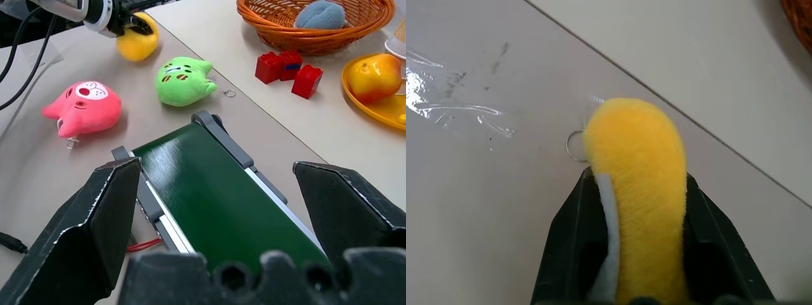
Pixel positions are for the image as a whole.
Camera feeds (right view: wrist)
Input: how far between the yellow plush toy at 637,190 and the point at 660,117
Use cm. Round it. Format: JSON
Output: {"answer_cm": 3}
Input: Can you tell if the yellow plush toy at 637,190 is more than 10 cm away from the camera? Format: JSON
Output: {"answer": false}
Input: please estimate depth for the point at 517,103
Use cm. Round it. Format: JSON
Output: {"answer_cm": 13}
Input: Compute the depth of the point at 463,267 in camera coordinates. Use cm. Round it. Format: JSON
Output: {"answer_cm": 10}
Input: Of the point at 638,275 and the point at 503,118, which is a longer way from the camera? Format: JSON
Output: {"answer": "point at 503,118"}
Input: What distance separates the point at 441,84 from the point at 517,103, in cm? Round it. Format: JSON
Output: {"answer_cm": 4}
Input: I want to know how far the point at 609,103 is from the camera. Use cm. Round it. Format: JSON
Output: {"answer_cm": 8}
Input: Work out which of the point at 441,84 and the point at 660,117 is closer to the camera. Format: JSON
Output: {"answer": "point at 660,117"}
